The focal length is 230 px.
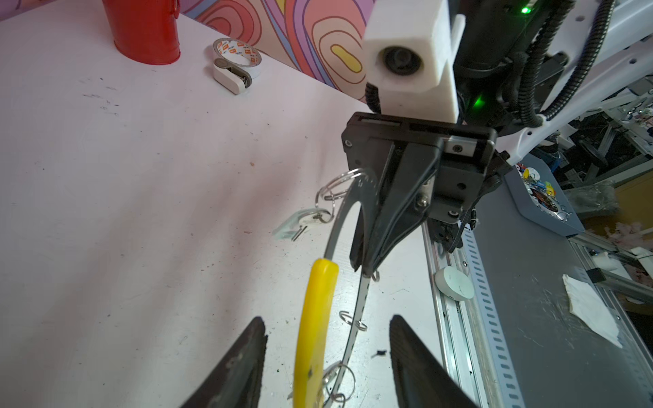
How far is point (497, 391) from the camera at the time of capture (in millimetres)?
312

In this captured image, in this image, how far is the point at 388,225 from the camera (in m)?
0.135

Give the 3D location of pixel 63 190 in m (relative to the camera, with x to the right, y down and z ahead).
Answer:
(-0.284, -0.009, 0.243)

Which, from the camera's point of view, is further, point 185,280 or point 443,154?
point 185,280

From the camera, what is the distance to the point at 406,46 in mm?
94

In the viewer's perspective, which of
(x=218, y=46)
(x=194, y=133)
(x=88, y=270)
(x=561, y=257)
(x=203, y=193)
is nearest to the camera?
(x=88, y=270)

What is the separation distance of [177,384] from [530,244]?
2.284 ft

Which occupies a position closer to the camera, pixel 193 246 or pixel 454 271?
pixel 193 246

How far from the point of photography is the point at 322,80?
0.643 m

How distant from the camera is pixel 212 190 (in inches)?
12.15

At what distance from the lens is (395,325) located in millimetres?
90

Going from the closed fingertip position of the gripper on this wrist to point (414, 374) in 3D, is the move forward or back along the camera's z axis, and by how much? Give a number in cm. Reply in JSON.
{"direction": "back", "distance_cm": 2.2}

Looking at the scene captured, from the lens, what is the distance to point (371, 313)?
304 millimetres

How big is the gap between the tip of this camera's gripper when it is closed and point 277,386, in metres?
0.187

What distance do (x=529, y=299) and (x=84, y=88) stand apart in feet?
2.616

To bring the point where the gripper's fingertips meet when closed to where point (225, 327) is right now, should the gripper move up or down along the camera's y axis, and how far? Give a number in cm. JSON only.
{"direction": "down", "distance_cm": 7.2}

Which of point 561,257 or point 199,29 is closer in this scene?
point 199,29

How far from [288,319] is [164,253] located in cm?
15.3

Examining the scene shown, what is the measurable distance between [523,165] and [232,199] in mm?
878

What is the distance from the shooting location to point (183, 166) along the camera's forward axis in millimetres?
310

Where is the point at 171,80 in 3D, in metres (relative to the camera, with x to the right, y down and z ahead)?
(-0.264, -0.189, 0.383)

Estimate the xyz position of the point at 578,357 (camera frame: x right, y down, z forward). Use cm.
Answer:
(44.0, 26.0, 40.3)

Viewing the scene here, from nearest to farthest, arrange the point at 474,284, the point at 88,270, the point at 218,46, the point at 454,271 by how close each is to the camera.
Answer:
1. the point at 88,270
2. the point at 454,271
3. the point at 474,284
4. the point at 218,46

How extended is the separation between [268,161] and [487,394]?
1.438 feet

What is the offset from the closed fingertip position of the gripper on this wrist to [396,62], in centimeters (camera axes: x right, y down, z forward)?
(3.1, -10.9, 0.8)

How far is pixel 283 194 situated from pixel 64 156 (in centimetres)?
25.2

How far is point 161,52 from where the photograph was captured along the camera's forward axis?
0.381 metres
